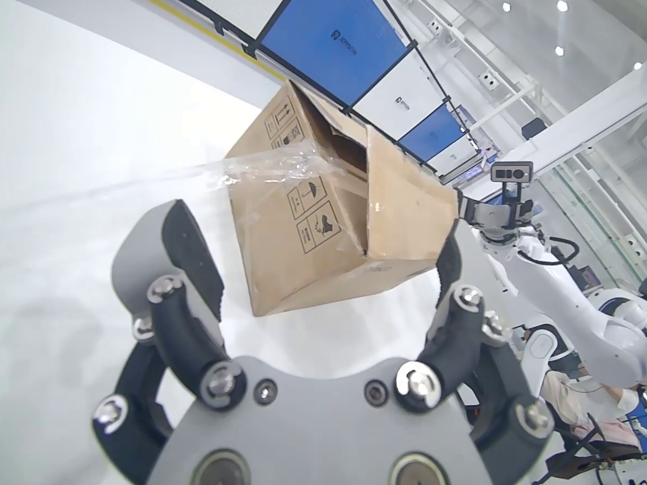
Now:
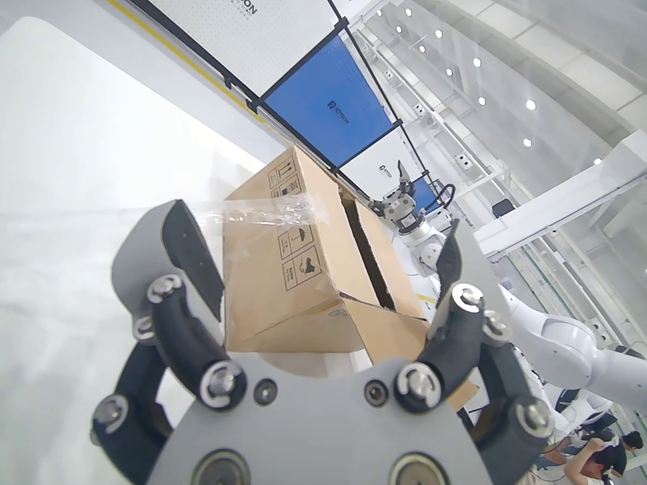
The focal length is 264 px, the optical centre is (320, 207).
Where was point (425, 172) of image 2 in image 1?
[446, 99]
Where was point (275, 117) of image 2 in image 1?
[276, 59]
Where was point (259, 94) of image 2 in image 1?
[254, 36]
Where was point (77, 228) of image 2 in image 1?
[67, 216]
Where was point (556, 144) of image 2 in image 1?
[591, 50]
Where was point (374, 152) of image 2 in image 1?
[388, 83]
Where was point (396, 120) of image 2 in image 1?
[410, 42]
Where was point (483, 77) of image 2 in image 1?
out of view
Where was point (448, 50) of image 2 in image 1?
out of view
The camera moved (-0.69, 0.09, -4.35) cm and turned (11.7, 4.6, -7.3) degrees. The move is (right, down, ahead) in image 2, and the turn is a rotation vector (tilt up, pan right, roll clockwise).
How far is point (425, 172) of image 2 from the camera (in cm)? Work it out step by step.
In image 1: (446, 99)
Lens distortion: small
Without the rotation = (446, 99) rotated by (-11.7, -4.6, 7.3) degrees = (423, 174)
Disparity in x = 423 - 425 = -2 px, too small to triangulate
Depth ≈ 416.2 cm
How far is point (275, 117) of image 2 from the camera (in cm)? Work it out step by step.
In image 1: (276, 59)
Lens distortion: small
Without the rotation = (276, 59) rotated by (-11.7, -4.6, 7.3) degrees = (273, 117)
Disparity in x = 273 - 275 = -2 px, too small to triangulate
Depth ≈ 271.6 cm
